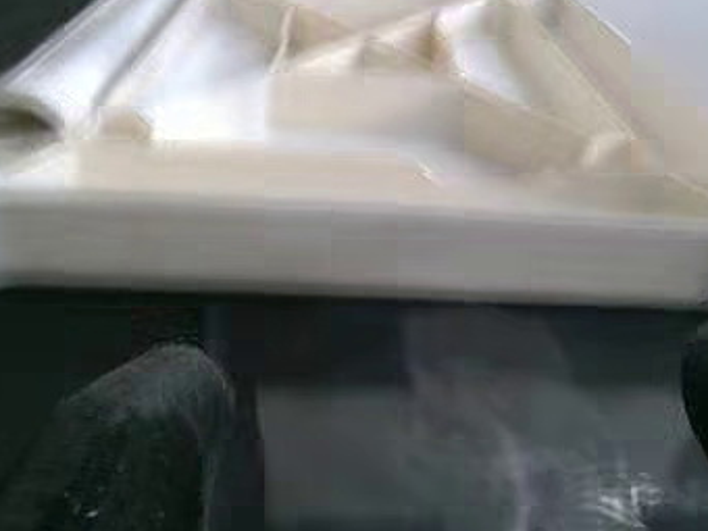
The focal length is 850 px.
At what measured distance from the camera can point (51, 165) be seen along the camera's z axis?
322mm

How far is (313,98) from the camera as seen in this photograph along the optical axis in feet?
1.42

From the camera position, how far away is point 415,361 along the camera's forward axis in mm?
291

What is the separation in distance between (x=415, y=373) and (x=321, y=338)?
0.04m

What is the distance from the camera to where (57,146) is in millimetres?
332

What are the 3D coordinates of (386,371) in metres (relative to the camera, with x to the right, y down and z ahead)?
(0.011, 0.036, 0.286)

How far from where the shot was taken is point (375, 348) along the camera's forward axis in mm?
296

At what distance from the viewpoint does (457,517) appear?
228 mm

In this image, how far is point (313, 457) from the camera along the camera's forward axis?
0.25 metres

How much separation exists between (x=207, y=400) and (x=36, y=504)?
3.2 cm

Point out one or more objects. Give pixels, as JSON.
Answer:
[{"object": "crumpled clear plastic bag", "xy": [552, 473]}]

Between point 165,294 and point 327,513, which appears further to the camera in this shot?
point 165,294

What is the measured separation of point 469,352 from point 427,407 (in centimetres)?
3.5

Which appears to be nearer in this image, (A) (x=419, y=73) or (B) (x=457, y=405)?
(B) (x=457, y=405)

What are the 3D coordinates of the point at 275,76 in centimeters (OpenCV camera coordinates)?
(-3.9, -9.7, 43.7)

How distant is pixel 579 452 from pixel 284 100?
9.93 inches

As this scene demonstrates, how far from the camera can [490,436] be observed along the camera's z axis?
258 mm

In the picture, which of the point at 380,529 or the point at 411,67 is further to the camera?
the point at 411,67
